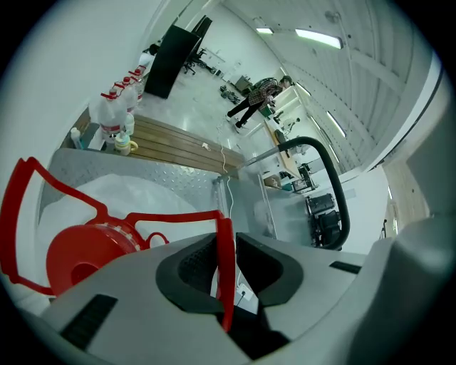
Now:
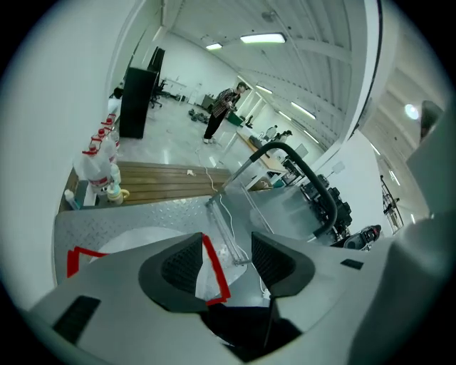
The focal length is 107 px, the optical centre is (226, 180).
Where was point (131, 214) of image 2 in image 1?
[132, 167]
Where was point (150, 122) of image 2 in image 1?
[179, 86]
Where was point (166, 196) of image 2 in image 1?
[174, 160]
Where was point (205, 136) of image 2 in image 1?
[229, 114]
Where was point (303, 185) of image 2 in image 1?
[309, 197]
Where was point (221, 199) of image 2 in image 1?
[228, 182]
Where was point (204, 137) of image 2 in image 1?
[227, 115]
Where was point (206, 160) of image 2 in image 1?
[224, 139]
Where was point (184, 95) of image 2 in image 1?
[220, 70]
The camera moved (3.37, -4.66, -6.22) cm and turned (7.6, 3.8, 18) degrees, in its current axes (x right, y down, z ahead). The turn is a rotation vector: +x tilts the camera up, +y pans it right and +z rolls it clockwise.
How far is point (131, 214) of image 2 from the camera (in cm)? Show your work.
In image 1: (132, 167)
Lens distortion: too large to triangulate
Estimated depth ≈ 47.4 cm
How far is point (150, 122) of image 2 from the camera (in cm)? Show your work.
In image 1: (179, 86)
Lens distortion: too large to triangulate
Estimated depth ≈ 191.2 cm
